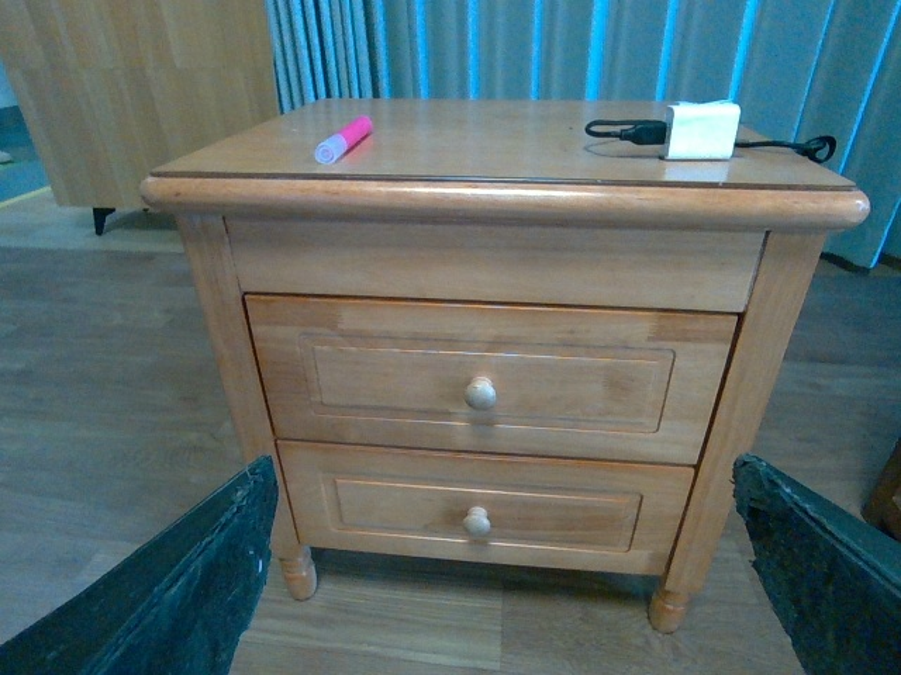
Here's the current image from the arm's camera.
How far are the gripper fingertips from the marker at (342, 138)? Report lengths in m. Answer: 0.383
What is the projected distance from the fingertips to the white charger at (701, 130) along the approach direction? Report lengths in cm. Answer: 34.9
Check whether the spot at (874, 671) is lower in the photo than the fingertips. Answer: yes
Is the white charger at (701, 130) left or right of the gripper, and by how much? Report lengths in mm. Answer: 171 to the right
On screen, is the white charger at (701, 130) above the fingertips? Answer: yes
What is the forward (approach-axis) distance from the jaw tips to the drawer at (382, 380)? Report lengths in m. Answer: 0.313
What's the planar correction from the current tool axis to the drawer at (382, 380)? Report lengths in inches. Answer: 2.6 to the left, 7.5 down
